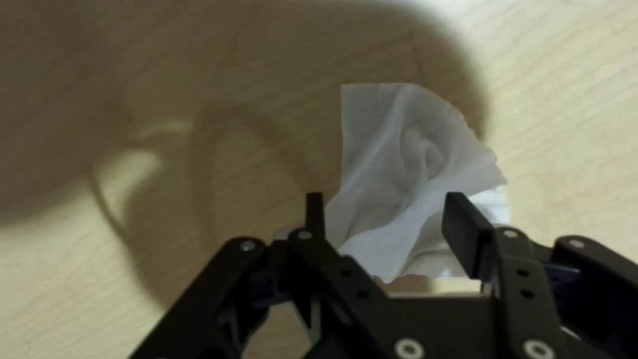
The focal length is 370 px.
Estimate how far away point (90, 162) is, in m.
0.22
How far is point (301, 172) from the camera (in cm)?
21.1
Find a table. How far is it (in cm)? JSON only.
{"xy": [568, 215], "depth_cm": 20.6}
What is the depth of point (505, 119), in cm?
19.2
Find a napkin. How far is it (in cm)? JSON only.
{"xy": [389, 164], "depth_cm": 19.2}
